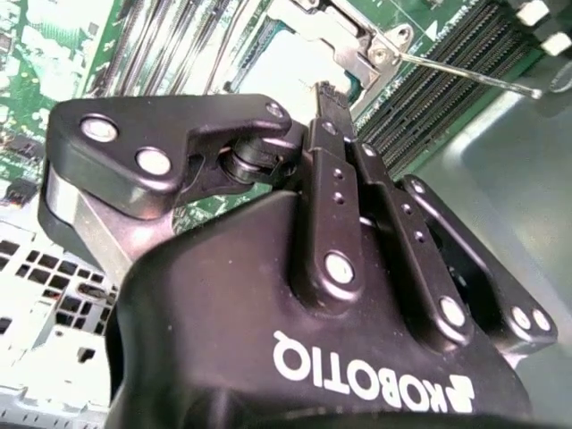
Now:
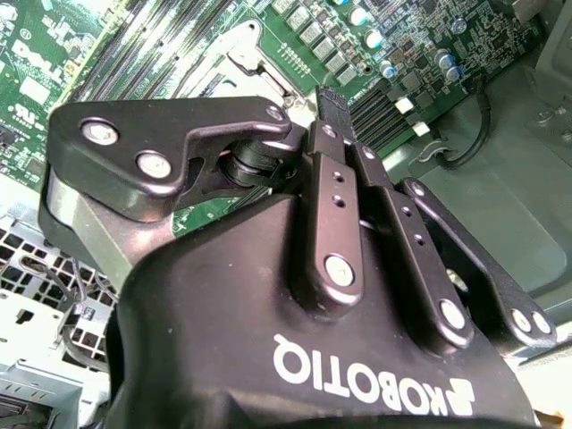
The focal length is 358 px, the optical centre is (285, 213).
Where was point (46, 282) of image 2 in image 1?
[107, 309]
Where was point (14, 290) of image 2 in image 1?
[74, 324]
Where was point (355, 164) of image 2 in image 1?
on the gripper
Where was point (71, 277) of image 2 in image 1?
hidden
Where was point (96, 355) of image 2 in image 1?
hidden
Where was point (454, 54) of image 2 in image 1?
out of view
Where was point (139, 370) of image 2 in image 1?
on the gripper
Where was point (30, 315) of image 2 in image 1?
[92, 352]
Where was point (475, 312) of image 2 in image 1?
on the gripper
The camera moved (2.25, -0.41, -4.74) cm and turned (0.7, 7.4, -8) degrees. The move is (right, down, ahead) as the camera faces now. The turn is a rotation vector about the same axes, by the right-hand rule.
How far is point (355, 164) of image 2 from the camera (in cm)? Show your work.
Same point in image 1: it moves with the camera, so can't triangulate
Depth ≈ 10.9 cm
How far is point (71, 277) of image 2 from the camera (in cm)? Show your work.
Same point in image 1: hidden, so can't triangulate
Depth ≈ 29.8 cm
